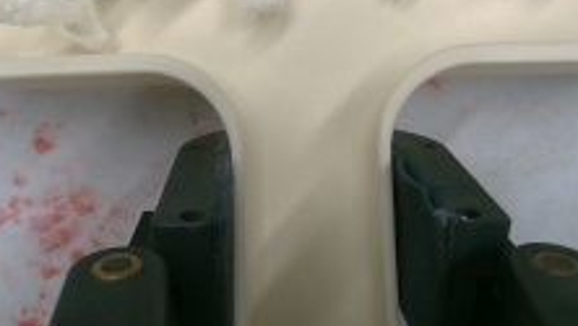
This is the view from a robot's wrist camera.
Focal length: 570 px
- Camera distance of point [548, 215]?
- roughly 10.9cm
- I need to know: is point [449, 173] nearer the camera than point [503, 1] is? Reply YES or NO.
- YES
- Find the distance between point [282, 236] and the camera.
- roughly 10.0cm
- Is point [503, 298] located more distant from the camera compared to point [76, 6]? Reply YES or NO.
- NO
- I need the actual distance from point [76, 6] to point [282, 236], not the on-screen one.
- roughly 5.4cm
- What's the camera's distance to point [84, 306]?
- roughly 5.9cm
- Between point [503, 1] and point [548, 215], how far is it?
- roughly 4.1cm
